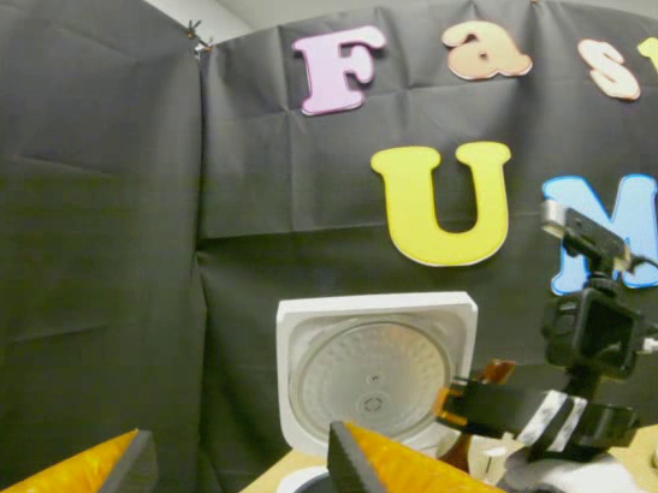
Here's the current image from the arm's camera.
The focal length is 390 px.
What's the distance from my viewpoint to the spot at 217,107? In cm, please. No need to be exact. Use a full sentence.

The spot at 217,107 has a depth from the camera of 117 cm.

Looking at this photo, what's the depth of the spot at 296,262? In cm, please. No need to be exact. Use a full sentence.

In camera coordinates, the spot at 296,262 has a depth of 104 cm.

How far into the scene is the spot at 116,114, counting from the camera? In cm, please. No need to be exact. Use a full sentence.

The spot at 116,114 appears at a camera distance of 83 cm.

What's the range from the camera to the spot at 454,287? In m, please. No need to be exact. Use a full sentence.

The spot at 454,287 appears at a camera distance of 0.93 m.

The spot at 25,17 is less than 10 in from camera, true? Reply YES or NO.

NO

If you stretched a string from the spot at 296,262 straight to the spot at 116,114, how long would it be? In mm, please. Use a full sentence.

In the real scene, the spot at 296,262 and the spot at 116,114 are separated by 662 mm, point to point.

